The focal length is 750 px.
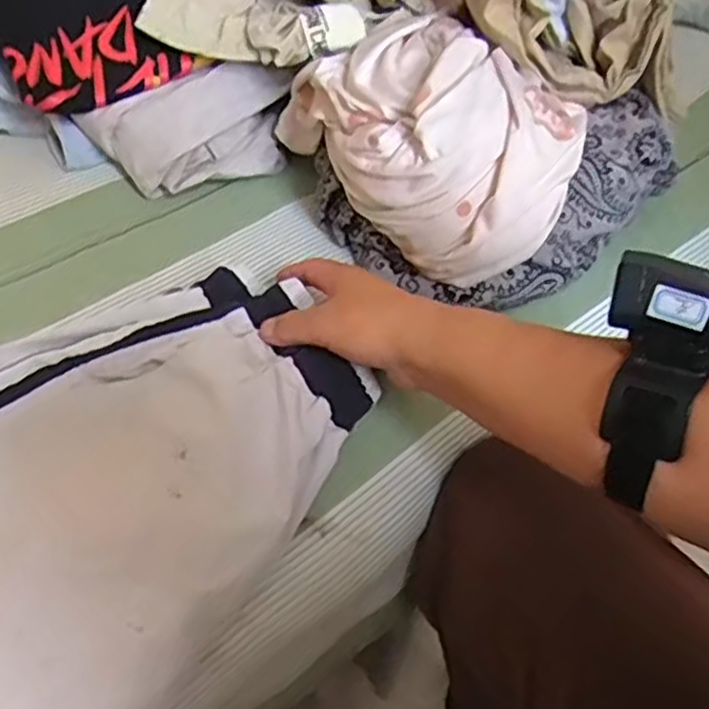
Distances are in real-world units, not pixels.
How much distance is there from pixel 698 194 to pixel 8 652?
1.02 metres

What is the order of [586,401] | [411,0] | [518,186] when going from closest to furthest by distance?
[586,401], [518,186], [411,0]

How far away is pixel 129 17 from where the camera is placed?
58.9 centimetres

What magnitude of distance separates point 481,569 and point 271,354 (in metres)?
0.18

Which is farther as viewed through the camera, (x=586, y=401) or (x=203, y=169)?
(x=203, y=169)

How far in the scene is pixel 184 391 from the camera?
0.44 metres

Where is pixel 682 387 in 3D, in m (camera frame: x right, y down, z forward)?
(0.145, 0.014, 0.332)

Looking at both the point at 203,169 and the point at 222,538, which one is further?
the point at 203,169

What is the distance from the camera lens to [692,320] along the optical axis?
0.33 meters

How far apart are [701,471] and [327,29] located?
40.5 cm

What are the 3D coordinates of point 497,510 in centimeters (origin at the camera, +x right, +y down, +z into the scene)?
(8.5, 9.2, 44.6)

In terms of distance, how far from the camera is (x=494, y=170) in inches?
18.30

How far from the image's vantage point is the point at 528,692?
0.44 m

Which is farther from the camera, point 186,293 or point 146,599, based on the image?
point 186,293

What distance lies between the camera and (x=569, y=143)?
1.610 feet

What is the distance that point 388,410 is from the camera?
0.49 metres

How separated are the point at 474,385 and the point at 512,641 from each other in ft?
0.53

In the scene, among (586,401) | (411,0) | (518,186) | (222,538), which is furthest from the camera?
(411,0)

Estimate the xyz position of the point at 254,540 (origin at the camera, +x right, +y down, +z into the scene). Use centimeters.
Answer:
(-5.4, 10.2, 41.3)

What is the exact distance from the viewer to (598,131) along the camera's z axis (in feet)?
1.76

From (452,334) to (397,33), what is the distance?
270 millimetres

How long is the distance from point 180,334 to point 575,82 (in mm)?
325

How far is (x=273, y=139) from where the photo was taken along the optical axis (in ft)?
2.04
